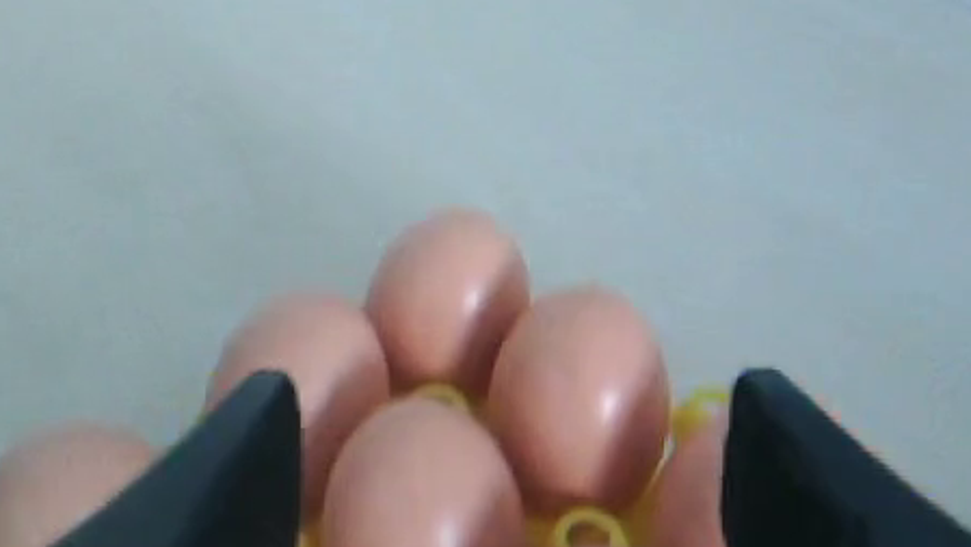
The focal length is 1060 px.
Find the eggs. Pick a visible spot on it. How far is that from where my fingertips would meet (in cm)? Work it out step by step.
Where the fingertips would meet: pixel (521, 441), depth ≈ 12.0 cm
Eggs: pixel (424, 515), depth ≈ 20.5 cm
Ahead = object depth − fingertip depth = 20.5 − 12.0 = 8.5 cm
Right of the fingertips ≈ -1.9 cm
Down from the fingertips ≈ 3.7 cm
Total distance = √(ahead² + right² + down²) = √(8.5² + (-1.9)² + 3.7²) = 9.5 cm
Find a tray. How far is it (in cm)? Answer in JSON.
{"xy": [591, 530], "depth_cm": 22.6}
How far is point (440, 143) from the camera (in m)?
0.411
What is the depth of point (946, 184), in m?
0.390
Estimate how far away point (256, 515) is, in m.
0.098
